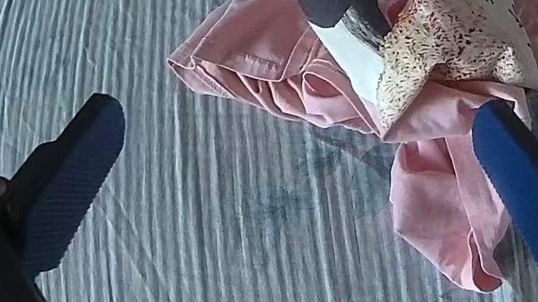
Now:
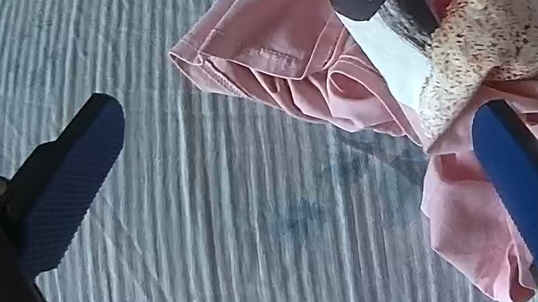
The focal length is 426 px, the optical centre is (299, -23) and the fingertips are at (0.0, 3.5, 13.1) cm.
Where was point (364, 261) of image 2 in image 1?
[337, 246]
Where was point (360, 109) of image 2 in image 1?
[330, 106]
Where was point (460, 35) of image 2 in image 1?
[408, 37]
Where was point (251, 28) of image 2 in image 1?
[237, 37]
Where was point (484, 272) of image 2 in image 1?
[448, 258]
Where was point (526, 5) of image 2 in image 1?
[477, 12]
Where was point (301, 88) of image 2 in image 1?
[280, 89]
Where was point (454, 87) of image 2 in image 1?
[404, 81]
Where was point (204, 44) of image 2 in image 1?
[195, 50]
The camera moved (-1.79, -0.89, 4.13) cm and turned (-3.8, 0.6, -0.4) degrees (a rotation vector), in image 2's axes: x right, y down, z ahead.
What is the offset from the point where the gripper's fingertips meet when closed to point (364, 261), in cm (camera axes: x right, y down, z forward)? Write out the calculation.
In image 1: (337, 246)
Lens distortion: too large to triangulate
Estimated depth ≈ 21.9 cm
Right of the camera ≈ 4.0 cm
Down from the camera ≈ 17.6 cm
Offset = (right, down, depth) − fingertips = (4.0, 17.6, 21.9) − (0.0, 3.5, 13.1) = (4.0, 14.1, 8.8) cm
Between the fingers? no
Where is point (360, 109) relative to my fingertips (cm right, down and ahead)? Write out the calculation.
In image 1: (330, 106)
Lens distortion: small
Without the rotation = (330, 106) rotated by (3.8, -0.6, 0.4) degrees = (324, 76)
Disparity in x = 324 − 360 = -36 px
Pixels from centre = 324 − 299 = 25 px
Depth = (focal length × move right − pixels from centre × move ahead) / disparity = (426 × (-1.79) − 25 × 4.13) / (-36) = (-762.54 − 103.25) / (-36) = -865.79 / (-36) = 24.0 cm
Right of the camera ≈ 3.6 cm
Down from the camera ≈ 7.8 cm
Offset = (right, down, depth) − fingertips = (3.6, 7.8, 24.0) − (0.0, 3.5, 13.1) = (3.6, 4.3, 10.9) cm
Between the fingers? no
